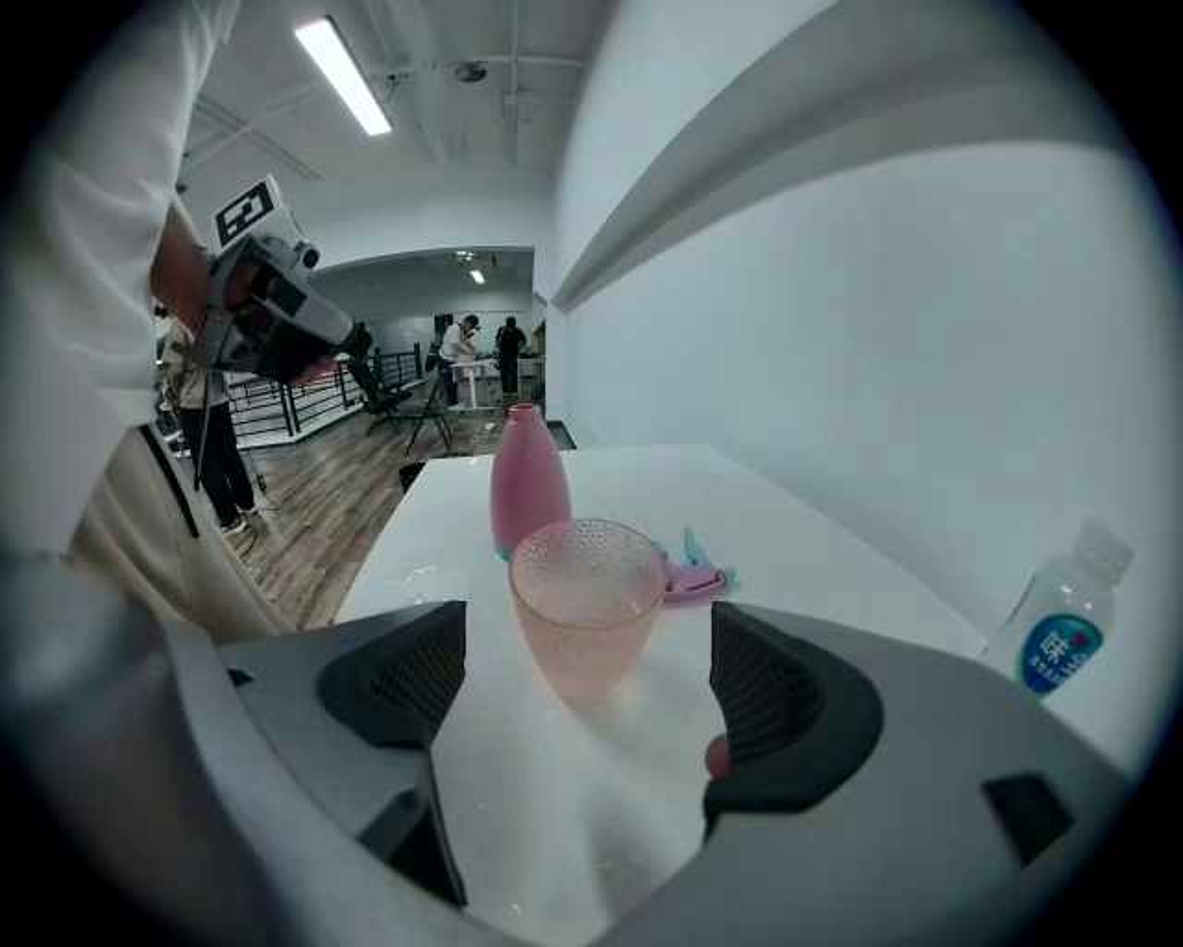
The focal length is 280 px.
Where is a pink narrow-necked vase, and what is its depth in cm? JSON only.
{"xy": [527, 498], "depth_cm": 24.1}
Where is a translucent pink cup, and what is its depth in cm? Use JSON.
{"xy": [585, 579], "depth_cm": 16.3}
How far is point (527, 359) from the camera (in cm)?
473.1
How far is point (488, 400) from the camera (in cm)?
464.2
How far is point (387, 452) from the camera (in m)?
2.596
